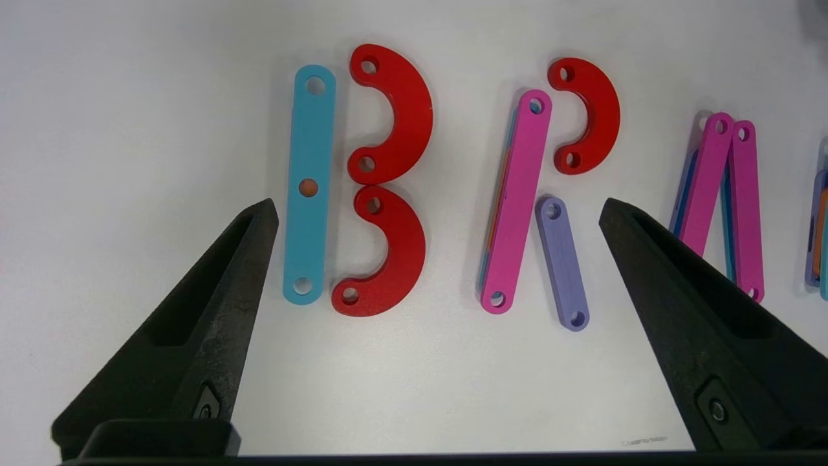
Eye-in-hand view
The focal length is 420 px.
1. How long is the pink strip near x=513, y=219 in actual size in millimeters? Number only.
131
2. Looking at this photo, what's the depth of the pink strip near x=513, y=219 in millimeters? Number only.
241
